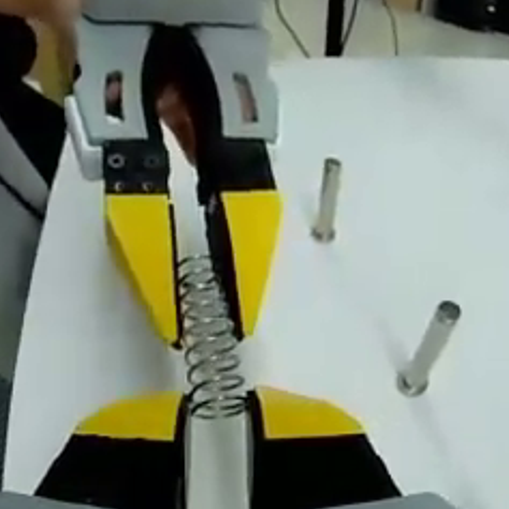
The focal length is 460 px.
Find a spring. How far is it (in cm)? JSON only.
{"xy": [215, 396], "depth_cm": 12.6}
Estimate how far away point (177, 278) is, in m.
0.143
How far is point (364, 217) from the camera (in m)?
0.320
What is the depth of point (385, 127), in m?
0.445
